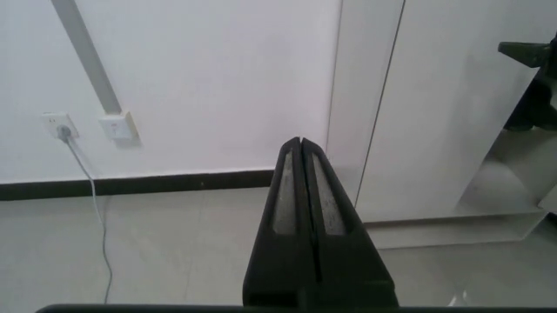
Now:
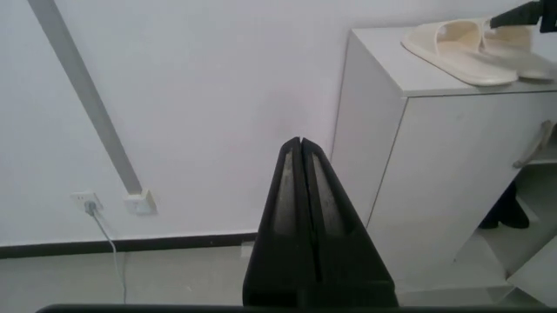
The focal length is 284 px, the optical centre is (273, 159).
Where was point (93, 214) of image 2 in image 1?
[67, 141]
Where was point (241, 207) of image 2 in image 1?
[233, 136]
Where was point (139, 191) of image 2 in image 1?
[118, 112]
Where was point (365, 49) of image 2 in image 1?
out of view
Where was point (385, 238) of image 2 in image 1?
[398, 122]
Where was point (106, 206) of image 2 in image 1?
[82, 133]
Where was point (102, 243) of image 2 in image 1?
[81, 183]
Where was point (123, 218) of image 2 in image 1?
[102, 150]
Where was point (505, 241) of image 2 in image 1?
[532, 160]
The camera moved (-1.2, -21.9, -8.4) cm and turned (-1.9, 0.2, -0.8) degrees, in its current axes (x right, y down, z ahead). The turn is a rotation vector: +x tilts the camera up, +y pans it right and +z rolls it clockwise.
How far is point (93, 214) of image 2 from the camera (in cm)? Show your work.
Same point in image 1: (67, 141)
Lens distortion: small
Corrected for the turn = (67, 141) rotated by (1.9, -0.2, 0.8) degrees = (65, 129)
Parallax in y = 129 - 214 = -85 px
Pixels from centre = 129 - 159 = -30 px
Depth = (focal length × move down - pixels from centre × move ahead) / parallax = (284 × (-21.9) - (-30) × (-8.4)) / (-85) = (-6219.6 - 252) / (-85) = -6471.6 / (-85) = 76.1 cm
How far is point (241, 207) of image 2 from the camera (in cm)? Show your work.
Same point in image 1: (233, 136)
Lens distortion: small
Corrected for the turn = (233, 136) rotated by (1.9, -0.2, 0.8) degrees = (232, 126)
Parallax in y = 126 - 207 = -81 px
Pixels from centre = 126 - 159 = -33 px
Depth = (focal length × move down - pixels from centre × move ahead) / parallax = (284 × (-21.9) - (-33) × (-8.4)) / (-81) = (-6219.6 - 277.2) / (-81) = -6496.8 / (-81) = 80.2 cm
